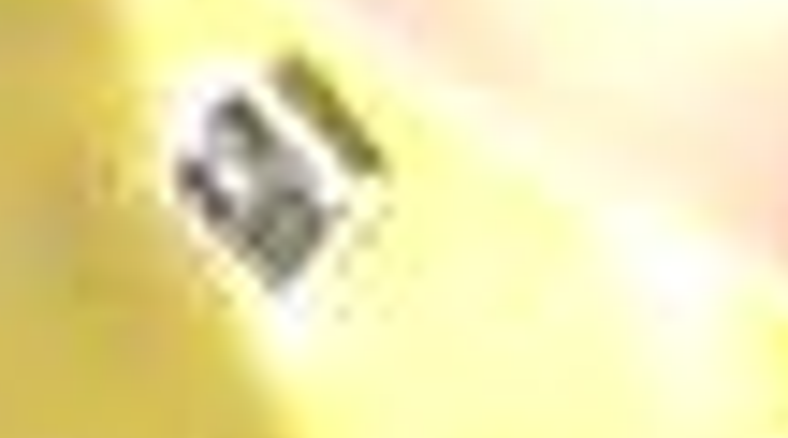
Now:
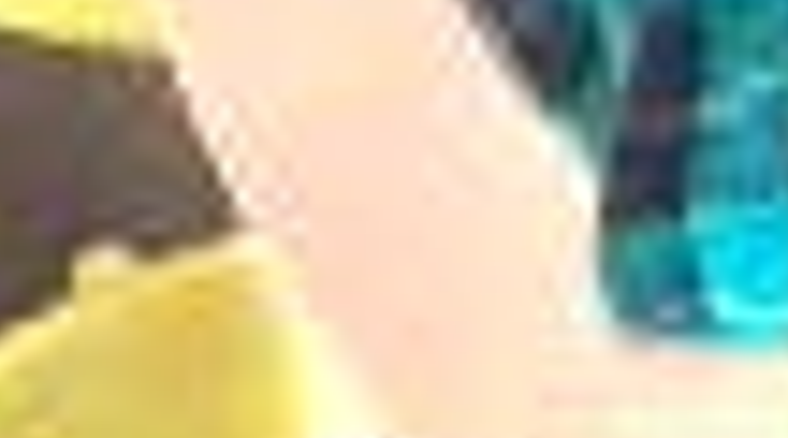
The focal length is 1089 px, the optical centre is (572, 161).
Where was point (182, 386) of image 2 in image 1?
[15, 46]
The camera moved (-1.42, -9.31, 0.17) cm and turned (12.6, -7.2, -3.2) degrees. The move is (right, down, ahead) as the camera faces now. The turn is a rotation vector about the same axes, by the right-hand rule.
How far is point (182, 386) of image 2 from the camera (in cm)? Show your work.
In image 1: (15, 46)
Lens distortion: too large to triangulate
Depth by eye ≈ 75.6 cm
